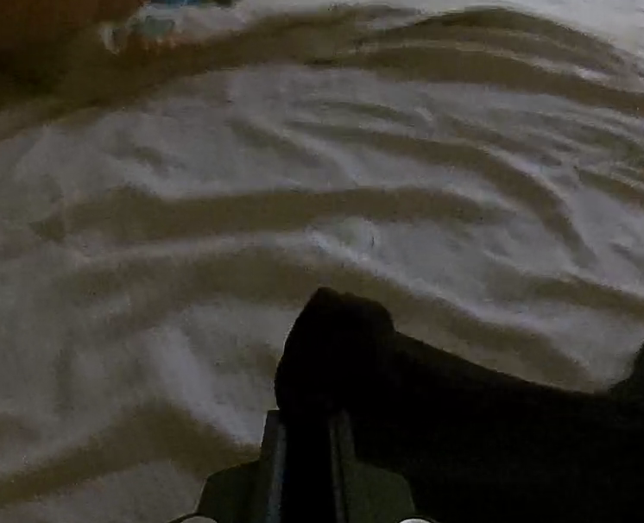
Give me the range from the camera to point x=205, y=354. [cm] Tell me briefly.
The image puts point x=205, y=354 at a depth of 19.2 centimeters.
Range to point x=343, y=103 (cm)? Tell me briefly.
Along the camera's viewing axis, point x=343, y=103 is 32.8 centimeters out.
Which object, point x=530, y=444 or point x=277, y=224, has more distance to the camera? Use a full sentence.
Comparing point x=277, y=224 and point x=530, y=444, the more distant object is point x=277, y=224.
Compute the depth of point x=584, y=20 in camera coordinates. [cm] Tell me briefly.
The range from the camera to point x=584, y=20 is 58.0 centimeters.
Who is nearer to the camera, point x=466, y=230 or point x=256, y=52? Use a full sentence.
Out of point x=466, y=230 and point x=256, y=52, closest to the camera is point x=466, y=230.
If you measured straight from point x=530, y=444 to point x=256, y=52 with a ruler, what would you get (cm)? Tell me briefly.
The distance of point x=530, y=444 from point x=256, y=52 is about 32.1 centimeters.
